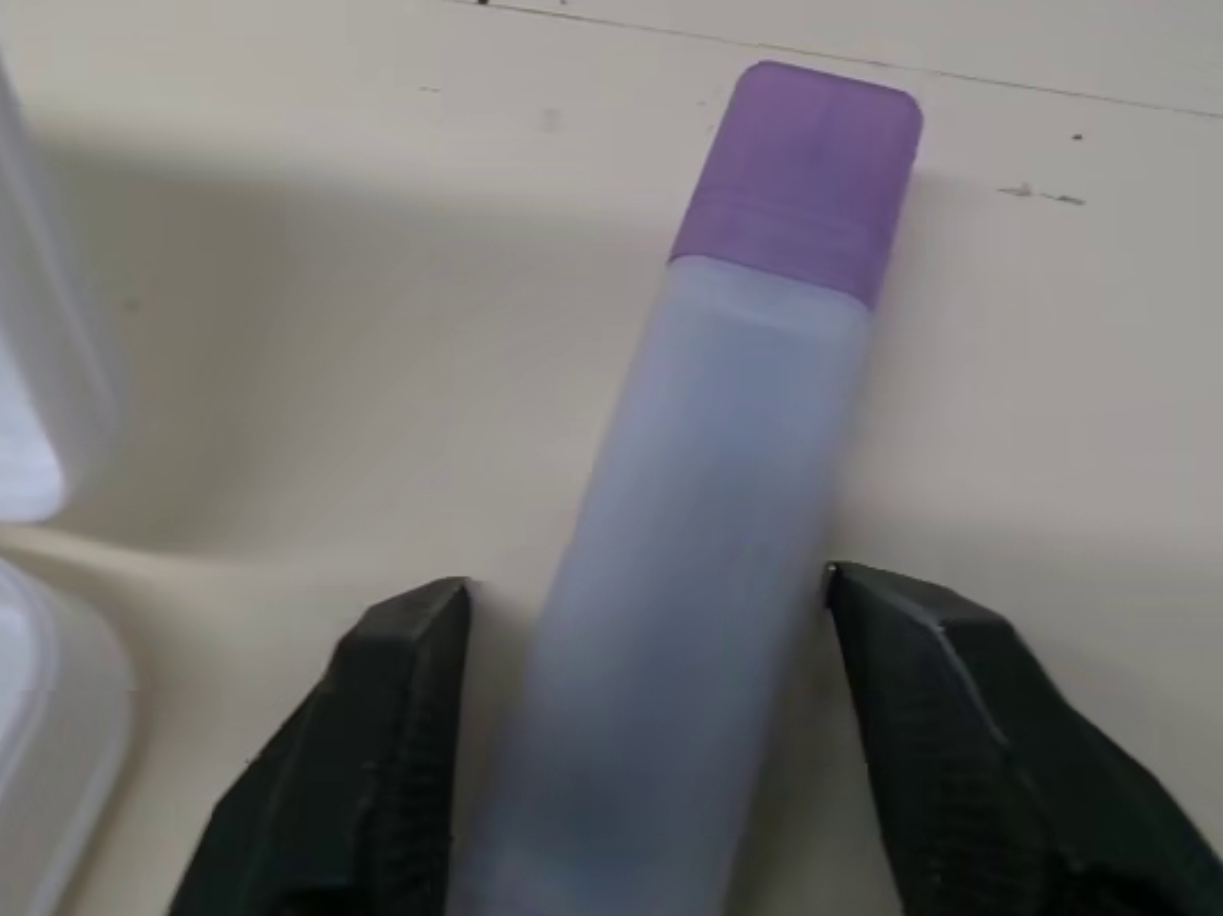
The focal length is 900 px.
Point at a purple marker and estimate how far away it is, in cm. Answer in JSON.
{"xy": [609, 825], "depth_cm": 8.3}
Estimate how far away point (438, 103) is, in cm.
14.5
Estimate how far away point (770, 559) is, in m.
0.092
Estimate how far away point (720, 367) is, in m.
0.099
